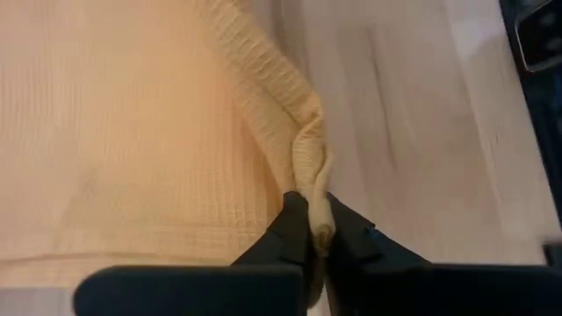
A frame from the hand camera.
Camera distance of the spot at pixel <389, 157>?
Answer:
8.0 inches
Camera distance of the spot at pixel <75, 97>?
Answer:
7.8 inches
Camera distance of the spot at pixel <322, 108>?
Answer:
8.1 inches
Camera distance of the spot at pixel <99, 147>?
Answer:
7.6 inches
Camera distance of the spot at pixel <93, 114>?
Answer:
7.7 inches
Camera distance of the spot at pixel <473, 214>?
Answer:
7.9 inches
